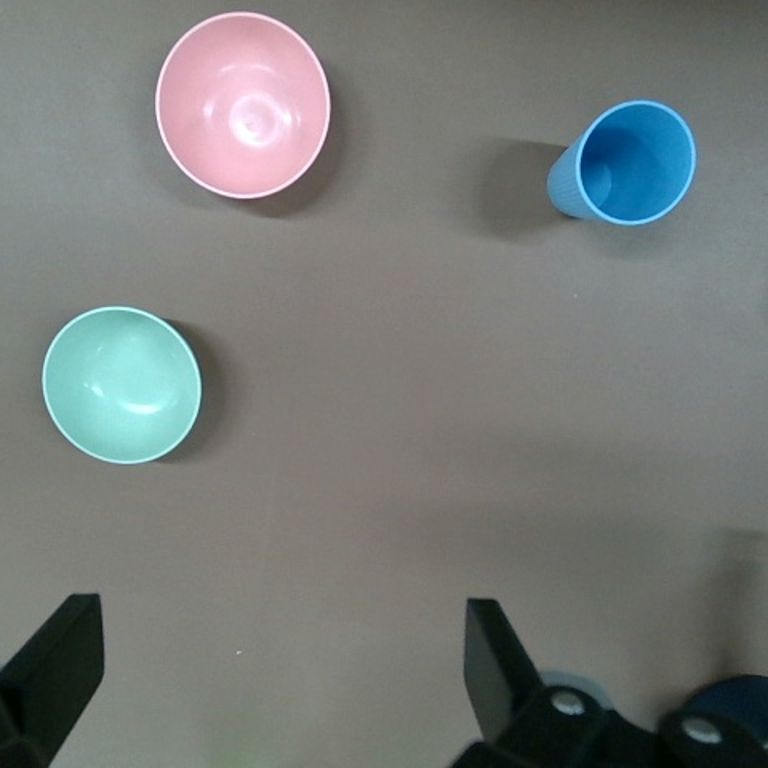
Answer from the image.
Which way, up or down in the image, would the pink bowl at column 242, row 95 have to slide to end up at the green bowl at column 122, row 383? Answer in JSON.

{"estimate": "down"}

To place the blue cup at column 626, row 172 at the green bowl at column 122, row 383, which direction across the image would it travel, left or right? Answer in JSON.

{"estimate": "left"}

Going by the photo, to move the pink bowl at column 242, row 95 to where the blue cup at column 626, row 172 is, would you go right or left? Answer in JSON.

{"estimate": "right"}

